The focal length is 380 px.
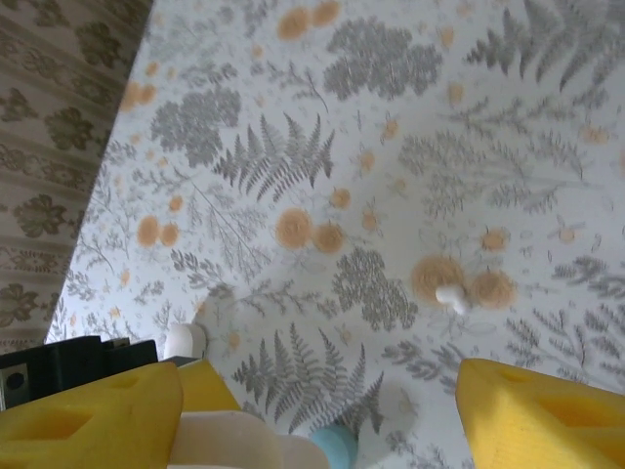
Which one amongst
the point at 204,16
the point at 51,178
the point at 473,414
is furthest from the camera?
the point at 51,178

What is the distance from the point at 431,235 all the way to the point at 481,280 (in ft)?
0.175

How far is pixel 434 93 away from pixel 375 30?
99mm

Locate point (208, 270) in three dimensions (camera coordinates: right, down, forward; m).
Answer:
(-0.119, 0.040, 0.426)

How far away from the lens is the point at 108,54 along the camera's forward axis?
2.009 ft

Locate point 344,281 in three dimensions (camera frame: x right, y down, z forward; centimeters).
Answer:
(2.6, 4.3, 34.8)

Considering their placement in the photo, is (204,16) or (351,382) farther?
(204,16)

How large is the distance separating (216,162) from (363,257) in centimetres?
22.0

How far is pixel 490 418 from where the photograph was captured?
78 millimetres

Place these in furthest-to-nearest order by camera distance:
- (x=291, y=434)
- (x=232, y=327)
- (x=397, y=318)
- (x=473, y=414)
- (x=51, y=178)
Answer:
(x=51, y=178) → (x=232, y=327) → (x=291, y=434) → (x=397, y=318) → (x=473, y=414)

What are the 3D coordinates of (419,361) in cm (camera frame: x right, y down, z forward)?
(8.4, 10.2, 30.6)

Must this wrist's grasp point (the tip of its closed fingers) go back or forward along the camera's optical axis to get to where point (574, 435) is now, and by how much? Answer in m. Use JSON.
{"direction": "back", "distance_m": 0.035}

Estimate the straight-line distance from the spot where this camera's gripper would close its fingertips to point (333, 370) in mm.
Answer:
260

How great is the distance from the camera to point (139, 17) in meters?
0.640

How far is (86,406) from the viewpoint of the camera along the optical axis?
71mm

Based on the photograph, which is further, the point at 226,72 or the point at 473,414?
the point at 226,72

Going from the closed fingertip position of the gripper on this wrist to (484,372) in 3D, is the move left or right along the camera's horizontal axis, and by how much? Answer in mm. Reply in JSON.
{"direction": "right", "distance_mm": 35}

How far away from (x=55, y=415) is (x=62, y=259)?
0.663m

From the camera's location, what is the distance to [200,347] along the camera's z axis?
39.8 cm

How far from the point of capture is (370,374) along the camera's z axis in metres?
0.322

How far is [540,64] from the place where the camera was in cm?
30.3

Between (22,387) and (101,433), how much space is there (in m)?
0.116

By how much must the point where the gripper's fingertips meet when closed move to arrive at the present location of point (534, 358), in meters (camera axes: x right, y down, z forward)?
(0.155, 0.053, 0.176)

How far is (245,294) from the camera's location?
0.397 metres

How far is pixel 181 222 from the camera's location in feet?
1.508

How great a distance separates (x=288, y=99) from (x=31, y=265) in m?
0.486

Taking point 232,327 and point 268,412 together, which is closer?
point 268,412
